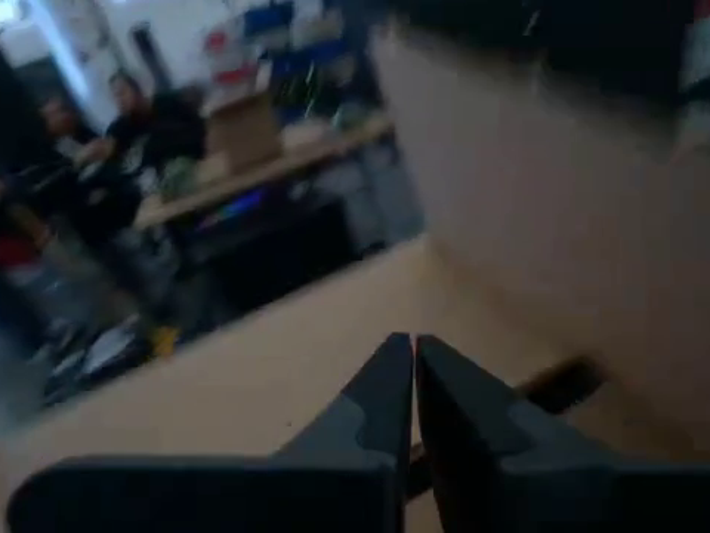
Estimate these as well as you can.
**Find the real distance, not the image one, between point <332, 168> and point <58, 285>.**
Roughly 147 centimeters.

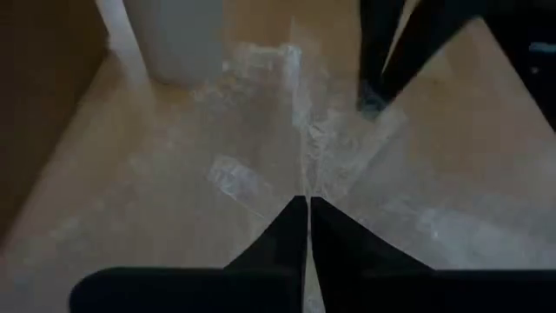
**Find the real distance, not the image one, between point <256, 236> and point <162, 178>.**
Roughly 8 centimeters.

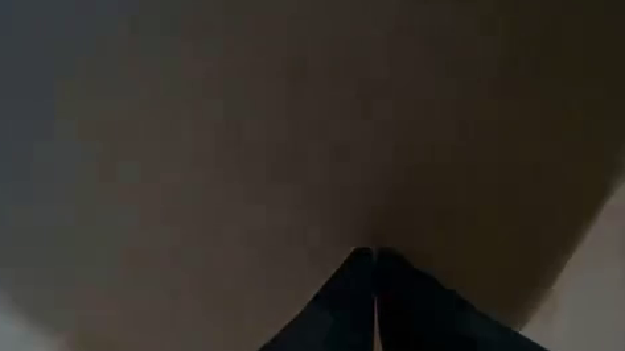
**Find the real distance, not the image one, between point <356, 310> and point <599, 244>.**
Roughly 30 centimeters.

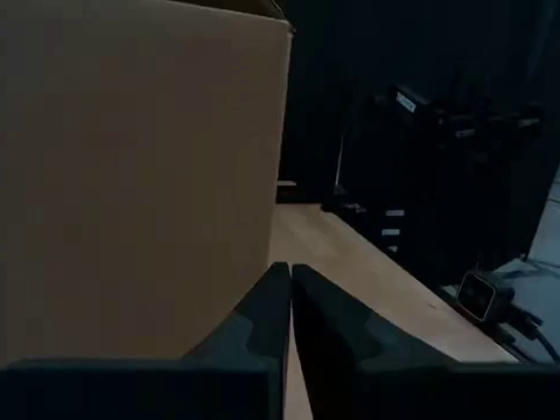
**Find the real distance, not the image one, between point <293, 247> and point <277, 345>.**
Roughly 51 centimeters.

